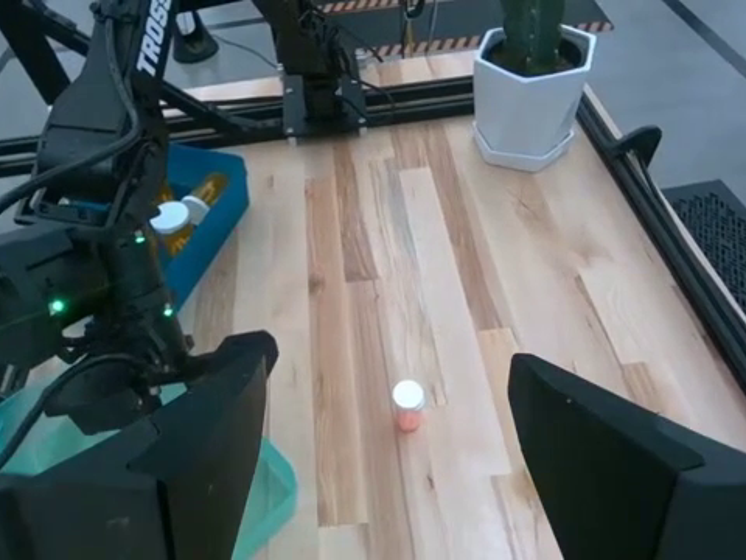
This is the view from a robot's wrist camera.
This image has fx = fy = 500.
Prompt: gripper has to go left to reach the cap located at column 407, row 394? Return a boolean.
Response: False

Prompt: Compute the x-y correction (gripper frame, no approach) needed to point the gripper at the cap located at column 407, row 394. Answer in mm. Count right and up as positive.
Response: [53, -191]

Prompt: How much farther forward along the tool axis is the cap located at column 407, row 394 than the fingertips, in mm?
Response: 281

